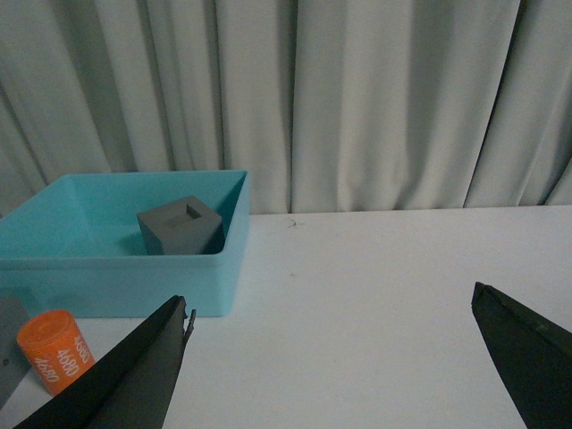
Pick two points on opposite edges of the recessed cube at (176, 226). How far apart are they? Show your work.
Real size ≈ 11.6 cm
Edge pixels: (140, 228), (221, 224)
Apparent size = sqrt((221 - 140)^2 + (228 - 224)^2) = 81 px
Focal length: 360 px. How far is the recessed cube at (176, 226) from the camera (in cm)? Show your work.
Distance = focal length * real size / apparent size = 360 * 11.6 / 81 = 51.6 cm
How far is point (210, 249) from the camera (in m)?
0.508
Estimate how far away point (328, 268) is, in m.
0.534
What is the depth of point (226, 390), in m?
0.370
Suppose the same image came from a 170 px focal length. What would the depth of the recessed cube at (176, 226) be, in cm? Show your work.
Distance = focal length * real size / apparent size = 170 * 11.6 / 81 = 24.3 cm
